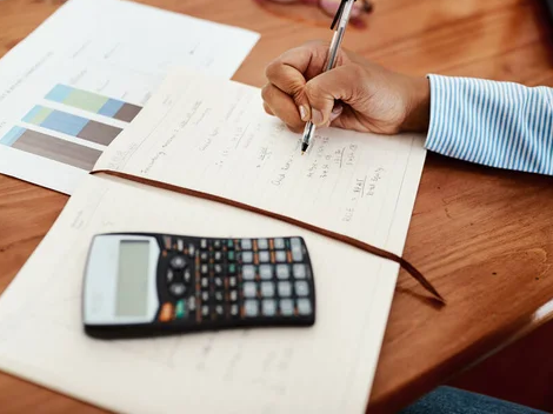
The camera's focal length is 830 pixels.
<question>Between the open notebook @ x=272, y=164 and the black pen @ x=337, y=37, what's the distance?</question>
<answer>0.10 m</answer>
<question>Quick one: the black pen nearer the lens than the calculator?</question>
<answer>nope</answer>
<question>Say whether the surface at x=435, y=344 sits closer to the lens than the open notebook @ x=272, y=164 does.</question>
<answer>yep</answer>
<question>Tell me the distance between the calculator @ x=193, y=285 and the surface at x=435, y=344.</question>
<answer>0.15 m</answer>
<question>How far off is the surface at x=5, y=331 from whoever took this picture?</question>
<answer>0.50 m</answer>
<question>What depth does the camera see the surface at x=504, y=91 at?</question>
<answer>0.64 m</answer>
